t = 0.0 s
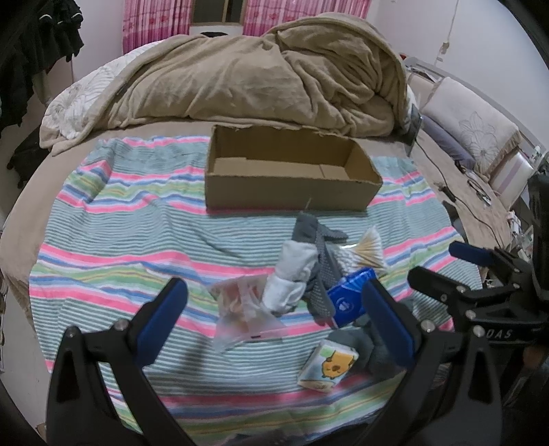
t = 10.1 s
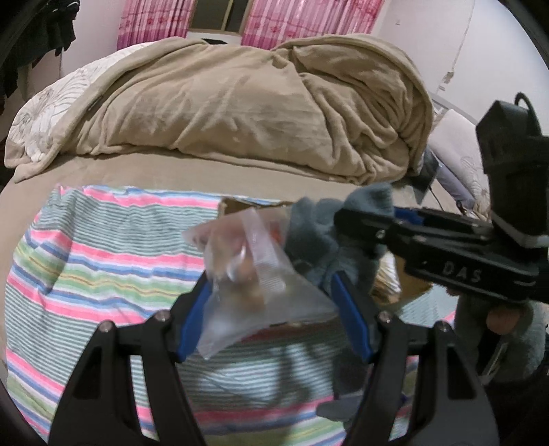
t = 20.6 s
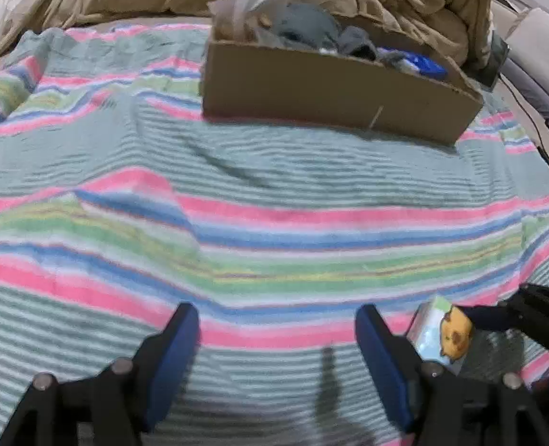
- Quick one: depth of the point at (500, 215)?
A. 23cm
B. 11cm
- A.
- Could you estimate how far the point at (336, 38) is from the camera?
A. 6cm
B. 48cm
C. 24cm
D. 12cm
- C.
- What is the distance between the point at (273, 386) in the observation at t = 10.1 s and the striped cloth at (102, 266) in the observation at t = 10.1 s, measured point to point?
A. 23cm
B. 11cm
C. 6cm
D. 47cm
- A.
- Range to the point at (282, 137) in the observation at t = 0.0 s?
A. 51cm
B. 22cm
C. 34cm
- C.
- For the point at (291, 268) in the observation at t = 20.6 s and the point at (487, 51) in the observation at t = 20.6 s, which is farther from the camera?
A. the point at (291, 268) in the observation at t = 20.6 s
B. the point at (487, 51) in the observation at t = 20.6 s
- B.
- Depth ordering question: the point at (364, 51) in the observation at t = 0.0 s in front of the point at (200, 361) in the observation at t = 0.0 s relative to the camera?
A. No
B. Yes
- A.
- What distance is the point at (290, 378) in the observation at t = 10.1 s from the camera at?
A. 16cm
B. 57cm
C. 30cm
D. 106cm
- A.
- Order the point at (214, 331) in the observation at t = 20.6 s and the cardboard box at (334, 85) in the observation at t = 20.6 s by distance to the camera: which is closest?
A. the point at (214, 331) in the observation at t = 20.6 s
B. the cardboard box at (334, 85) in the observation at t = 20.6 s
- A.
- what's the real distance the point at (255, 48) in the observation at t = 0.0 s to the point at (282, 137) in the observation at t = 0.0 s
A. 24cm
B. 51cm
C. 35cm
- B.
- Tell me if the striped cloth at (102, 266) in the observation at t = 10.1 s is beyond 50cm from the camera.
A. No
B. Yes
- A.
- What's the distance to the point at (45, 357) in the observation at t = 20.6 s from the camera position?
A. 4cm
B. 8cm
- B.
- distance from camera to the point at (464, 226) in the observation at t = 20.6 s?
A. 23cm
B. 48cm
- A.
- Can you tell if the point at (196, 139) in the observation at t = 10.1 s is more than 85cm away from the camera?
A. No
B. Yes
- A.
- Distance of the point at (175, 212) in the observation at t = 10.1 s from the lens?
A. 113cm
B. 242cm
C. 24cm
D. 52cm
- C.
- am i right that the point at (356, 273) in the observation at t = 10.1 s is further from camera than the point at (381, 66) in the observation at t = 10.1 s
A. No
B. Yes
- A.
